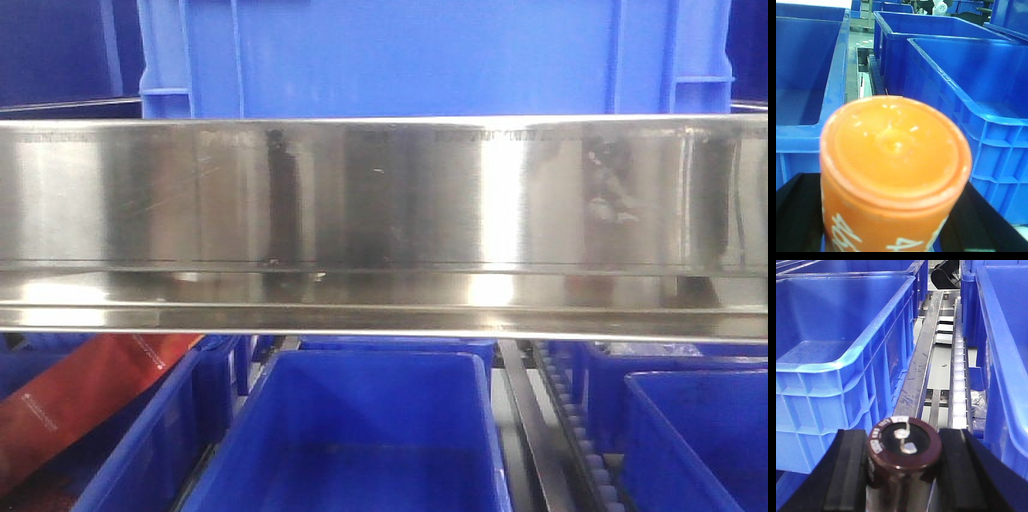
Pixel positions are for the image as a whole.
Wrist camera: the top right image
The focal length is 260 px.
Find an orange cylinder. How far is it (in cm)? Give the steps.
Location: (894, 152)
Opposite edges: (820, 173), (970, 173)
Size in pixels = 970 − 820 = 150 px
Physical size ≈ 4.4 cm
Distance from the camera = focal length × physical size ÷ size in pixels = 260 × 4.4 ÷ 150 = 7.6 cm
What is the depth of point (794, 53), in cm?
61.8
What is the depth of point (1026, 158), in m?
0.287
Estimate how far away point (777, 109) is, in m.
0.566
